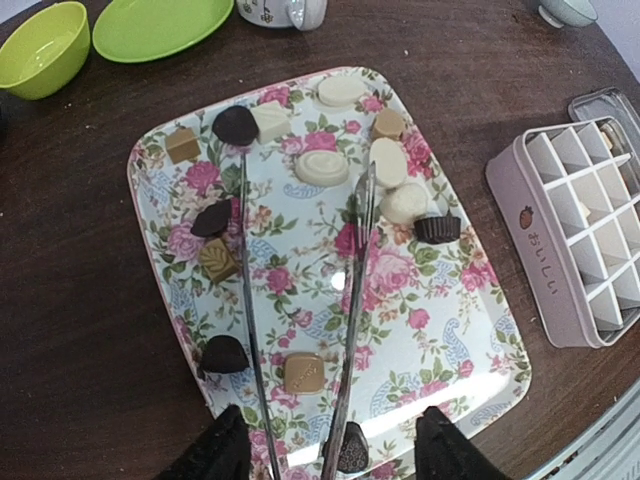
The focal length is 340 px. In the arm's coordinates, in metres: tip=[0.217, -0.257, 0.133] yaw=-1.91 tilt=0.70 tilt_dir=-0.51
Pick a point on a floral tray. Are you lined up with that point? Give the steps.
Floral tray: at (441, 342)
Spot straight below the gripper: (306, 380)
Gap right in the picture ≈ 0.095 m
Gap up in the picture ≈ 0.023 m
Picture right, in the arm's axes = (cos(yaw), sin(yaw)) = (cos(-1.91), sin(-1.91)) = (-0.333, -0.943)
Picture up, in the arm's axes = (-sin(yaw), cos(yaw)) = (0.943, -0.333)
Move = gap right · picture right + gap up · picture up = 0.095 · (-0.333, -0.943) + 0.023 · (0.943, -0.333) = (-0.010, -0.097) m
New position = tip + move = (0.217, -0.257) + (-0.010, -0.097) = (0.207, -0.354) m
Length of the move = √((-0.010)² + (-0.097)²) = 0.098 m
Lined up (within 0.02 m)? 0.098 ≥ 0.02, so no
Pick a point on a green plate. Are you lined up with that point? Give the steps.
Green plate: at (134, 30)
Spot straight below the gripper: (306, 380)
Gap right in the picture ≈ -0.190 m
Gap up in the picture ≈ 0.307 m
Picture right, in the arm's axes = (cos(yaw), sin(yaw)) = (cos(-1.91), sin(-1.91)) = (-0.333, -0.943)
Picture up, in the arm's axes = (-sin(yaw), cos(yaw)) = (0.943, -0.333)
Move = gap right · picture right + gap up · picture up = -0.190 · (-0.333, -0.943) + 0.307 · (0.943, -0.333) = (0.353, 0.077) m
New position = tip + move = (0.217, -0.257) + (0.353, 0.077) = (0.570, -0.180) m
Length of the move = √(0.353² + 0.077²) = 0.361 m
Lined up (within 0.02 m)? 0.361 ≥ 0.02, so no
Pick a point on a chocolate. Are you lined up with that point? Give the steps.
Chocolate: at (234, 127)
Spot straight below the gripper: (306, 380)
Gap right in the picture ≈ -0.057 m
Gap up in the picture ≈ 0.169 m
Picture right, in the arm's axes = (cos(yaw), sin(yaw)) = (cos(-1.91), sin(-1.91)) = (-0.333, -0.943)
Picture up, in the arm's axes = (-sin(yaw), cos(yaw)) = (0.943, -0.333)
Move = gap right · picture right + gap up · picture up = -0.057 · (-0.333, -0.943) + 0.169 · (0.943, -0.333) = (0.178, -0.003) m
New position = tip + move = (0.217, -0.257) + (0.178, -0.003) = (0.395, -0.260) m
Length of the move = √(0.178² + (-0.003)²) = 0.178 m
Lined up (within 0.02 m)? 0.178 ≥ 0.02, so no
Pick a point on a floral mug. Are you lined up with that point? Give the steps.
Floral mug: at (272, 14)
Spot straight below the gripper: (306, 380)
Gap right in the picture ≈ -0.043 m
Gap up in the picture ≈ 0.300 m
Picture right, in the arm's axes = (cos(yaw), sin(yaw)) = (cos(-1.91), sin(-1.91)) = (-0.333, -0.943)
Picture up, in the arm's axes = (-sin(yaw), cos(yaw)) = (0.943, -0.333)
Move = gap right · picture right + gap up · picture up = -0.043 · (-0.333, -0.943) + 0.300 · (0.943, -0.333) = (0.297, -0.059) m
New position = tip + move = (0.217, -0.257) + (0.297, -0.059) = (0.514, -0.316) m
Length of the move = √(0.297² + (-0.059)²) = 0.303 m
Lined up (within 0.02 m)? 0.303 ≥ 0.02, so no
